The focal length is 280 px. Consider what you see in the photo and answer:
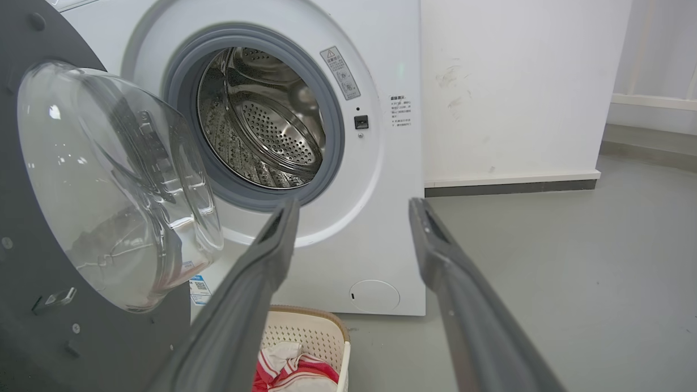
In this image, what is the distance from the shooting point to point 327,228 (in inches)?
22.56

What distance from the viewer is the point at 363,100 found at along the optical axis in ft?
1.455

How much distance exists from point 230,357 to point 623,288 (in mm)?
925

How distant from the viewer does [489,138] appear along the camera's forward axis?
999mm

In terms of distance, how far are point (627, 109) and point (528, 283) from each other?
1.138 meters

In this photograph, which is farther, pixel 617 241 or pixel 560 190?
pixel 560 190

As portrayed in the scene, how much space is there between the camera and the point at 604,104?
885 mm

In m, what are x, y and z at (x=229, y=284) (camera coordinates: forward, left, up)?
(0.076, 0.032, -0.024)

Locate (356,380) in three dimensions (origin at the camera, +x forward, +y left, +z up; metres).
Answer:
(0.571, -0.016, -0.373)

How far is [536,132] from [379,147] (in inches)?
31.12

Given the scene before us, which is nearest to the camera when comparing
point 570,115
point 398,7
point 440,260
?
point 440,260

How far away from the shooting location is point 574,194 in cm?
101.7

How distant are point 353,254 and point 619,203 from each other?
0.979 m

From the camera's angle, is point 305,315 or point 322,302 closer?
point 305,315

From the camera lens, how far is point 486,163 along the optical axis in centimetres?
104.5

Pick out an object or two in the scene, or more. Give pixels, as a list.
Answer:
- clear glass bowl (113, 181)

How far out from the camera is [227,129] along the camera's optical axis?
2.771 feet

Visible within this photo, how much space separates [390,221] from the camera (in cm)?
52.7
